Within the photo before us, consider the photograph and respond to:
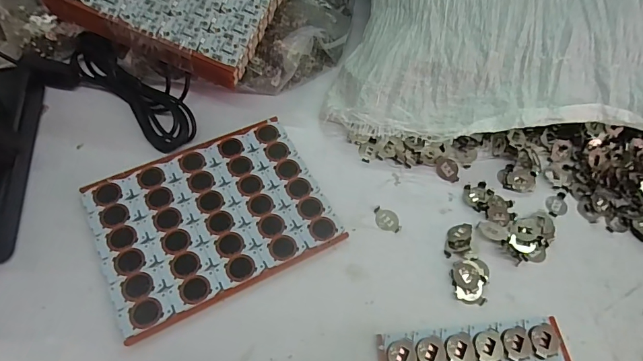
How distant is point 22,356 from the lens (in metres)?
0.240

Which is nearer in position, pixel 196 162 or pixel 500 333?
pixel 500 333

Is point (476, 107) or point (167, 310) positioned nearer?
point (167, 310)

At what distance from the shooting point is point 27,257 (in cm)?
27.1

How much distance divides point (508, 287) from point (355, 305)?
10.3cm

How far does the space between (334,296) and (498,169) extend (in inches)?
6.49

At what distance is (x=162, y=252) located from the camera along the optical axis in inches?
10.56

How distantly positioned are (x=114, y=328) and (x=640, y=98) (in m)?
0.397

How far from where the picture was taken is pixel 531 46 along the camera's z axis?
31.3 centimetres

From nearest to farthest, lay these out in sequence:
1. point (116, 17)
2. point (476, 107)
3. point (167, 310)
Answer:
1. point (167, 310)
2. point (116, 17)
3. point (476, 107)

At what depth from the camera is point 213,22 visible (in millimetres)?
295

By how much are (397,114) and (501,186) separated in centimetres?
9.7

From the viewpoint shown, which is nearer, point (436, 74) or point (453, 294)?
point (453, 294)

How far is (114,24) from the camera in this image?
28.9 cm

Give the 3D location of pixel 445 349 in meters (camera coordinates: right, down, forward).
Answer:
(0.074, 0.101, 0.246)

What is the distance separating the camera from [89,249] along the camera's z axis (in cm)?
26.9

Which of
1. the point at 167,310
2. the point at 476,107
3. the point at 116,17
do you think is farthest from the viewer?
the point at 476,107

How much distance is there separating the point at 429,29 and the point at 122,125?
256 mm

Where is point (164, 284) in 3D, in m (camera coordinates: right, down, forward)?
(-0.097, 0.064, 0.258)

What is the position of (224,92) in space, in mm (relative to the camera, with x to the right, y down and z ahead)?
(-80, -73, 344)

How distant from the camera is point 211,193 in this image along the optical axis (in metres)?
0.294

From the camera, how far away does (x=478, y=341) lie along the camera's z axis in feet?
0.820

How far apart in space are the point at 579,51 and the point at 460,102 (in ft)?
0.312
